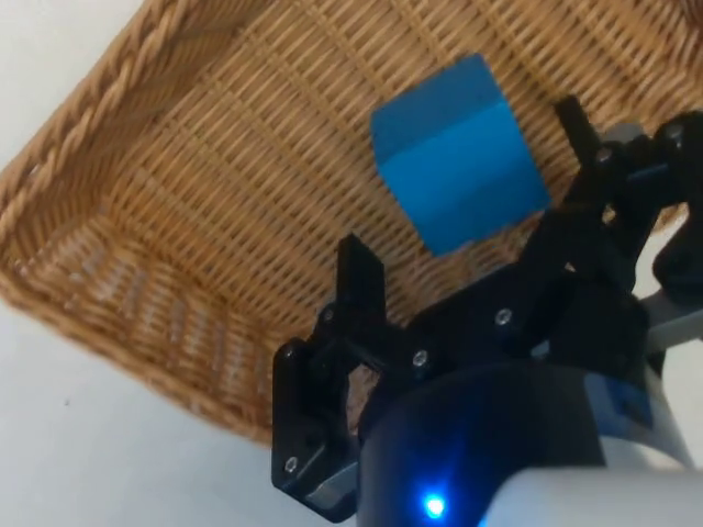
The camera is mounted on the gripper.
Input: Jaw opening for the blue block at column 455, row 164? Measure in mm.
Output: 49 millimeters
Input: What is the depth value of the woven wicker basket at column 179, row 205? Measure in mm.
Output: 311 millimeters
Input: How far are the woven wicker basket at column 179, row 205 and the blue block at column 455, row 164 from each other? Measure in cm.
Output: 13.7 centimeters
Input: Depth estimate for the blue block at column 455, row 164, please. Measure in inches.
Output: 9.4 inches
